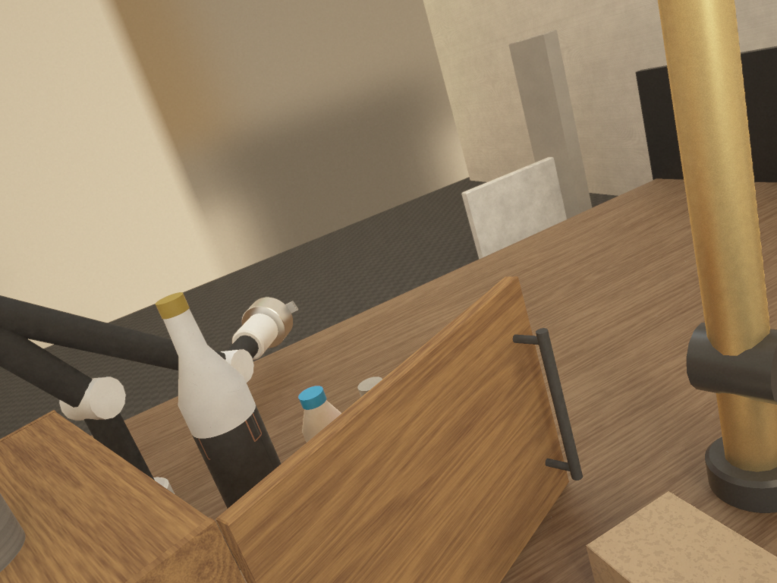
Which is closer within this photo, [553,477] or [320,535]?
[320,535]

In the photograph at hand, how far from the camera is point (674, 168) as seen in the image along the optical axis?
59.60 inches

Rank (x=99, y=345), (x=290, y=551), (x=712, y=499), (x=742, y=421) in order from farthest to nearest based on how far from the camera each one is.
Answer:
(x=99, y=345) → (x=712, y=499) → (x=742, y=421) → (x=290, y=551)

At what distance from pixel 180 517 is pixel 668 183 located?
1.46 metres

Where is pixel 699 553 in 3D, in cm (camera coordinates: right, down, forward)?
(23.4, 19.7, 46.0)

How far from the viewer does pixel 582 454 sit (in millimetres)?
686

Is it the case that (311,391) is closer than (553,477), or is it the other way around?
(553,477)

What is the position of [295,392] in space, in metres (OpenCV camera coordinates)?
(-0.160, 0.173, 1.057)

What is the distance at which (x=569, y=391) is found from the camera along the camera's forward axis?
80.8 centimetres

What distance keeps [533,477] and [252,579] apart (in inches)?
12.52

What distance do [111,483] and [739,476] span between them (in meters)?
0.52

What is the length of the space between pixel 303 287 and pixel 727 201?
351.0cm

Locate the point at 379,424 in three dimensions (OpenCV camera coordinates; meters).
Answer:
(-0.006, 0.095, 0.439)

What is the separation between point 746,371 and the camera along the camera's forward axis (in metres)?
0.50

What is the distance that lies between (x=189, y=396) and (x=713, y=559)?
1.645ft

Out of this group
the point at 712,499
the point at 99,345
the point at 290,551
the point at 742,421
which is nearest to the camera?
the point at 290,551

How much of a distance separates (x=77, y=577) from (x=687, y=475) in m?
0.54

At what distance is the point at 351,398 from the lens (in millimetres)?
972

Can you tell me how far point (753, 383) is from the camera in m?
0.50

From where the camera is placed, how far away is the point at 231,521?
0.35 m

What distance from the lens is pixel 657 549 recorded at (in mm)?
475

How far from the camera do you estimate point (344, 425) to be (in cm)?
41.4

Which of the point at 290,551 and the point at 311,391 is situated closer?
the point at 290,551
